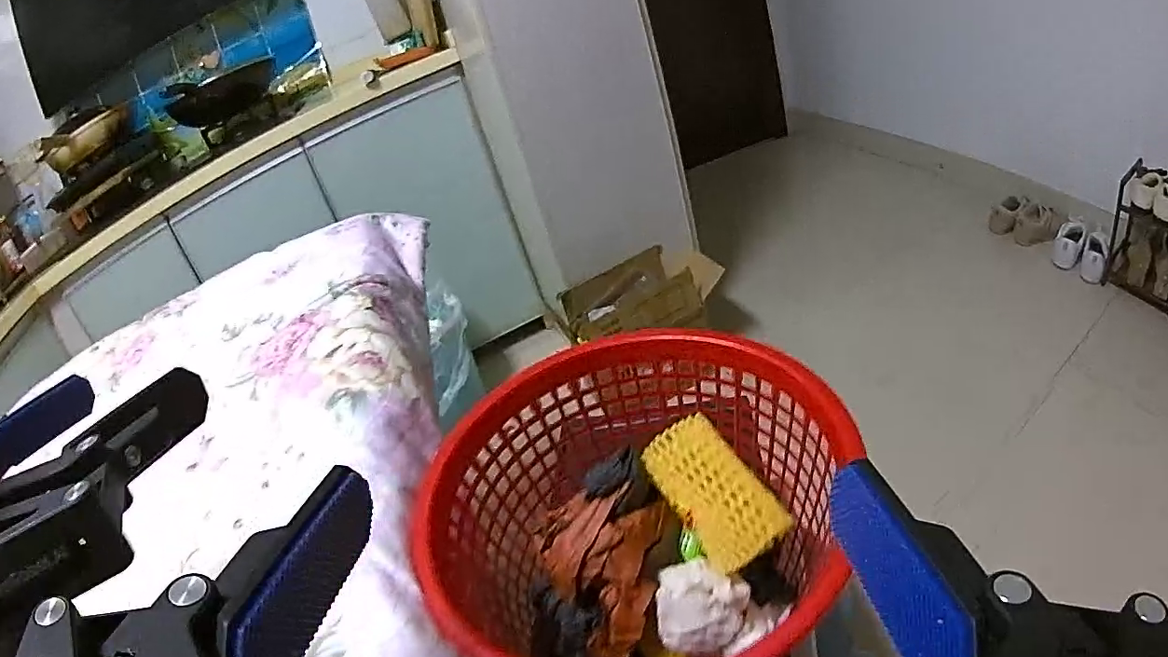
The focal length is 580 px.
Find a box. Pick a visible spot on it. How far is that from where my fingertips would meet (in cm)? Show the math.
Where the fingertips would meet: at (605, 471), depth ≈ 12.9 cm
Box: at (644, 292), depth ≈ 113.9 cm
Ahead = object depth - fingertip depth = 113.9 - 12.9 = 101.0 cm
Right of the fingertips ≈ 8.7 cm
Down from the fingertips ≈ -7.9 cm
Total distance = √(ahead² + right² + down²) = √(101.0² + 8.7² + (-7.9)²) = 101.7 cm
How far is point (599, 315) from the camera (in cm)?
118.7
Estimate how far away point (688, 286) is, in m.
1.12
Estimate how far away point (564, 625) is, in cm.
26.7
